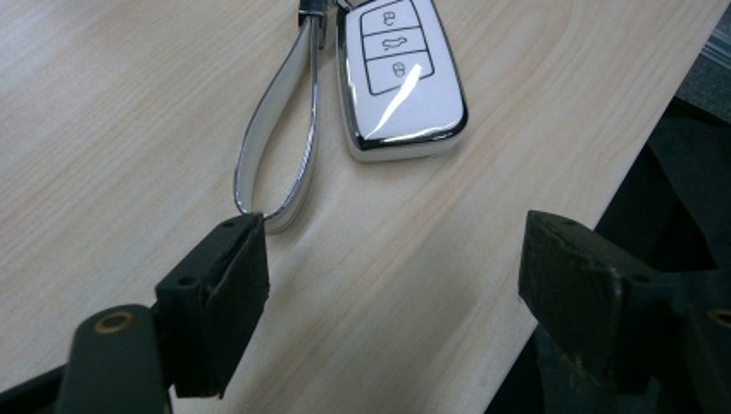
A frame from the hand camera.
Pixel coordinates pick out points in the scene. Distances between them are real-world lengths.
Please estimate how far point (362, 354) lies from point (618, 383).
About 66 mm.

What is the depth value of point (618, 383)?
About 65 mm.

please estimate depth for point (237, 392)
About 106 mm.

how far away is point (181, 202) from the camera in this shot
About 121 mm.

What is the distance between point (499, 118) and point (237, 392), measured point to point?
About 126 mm.

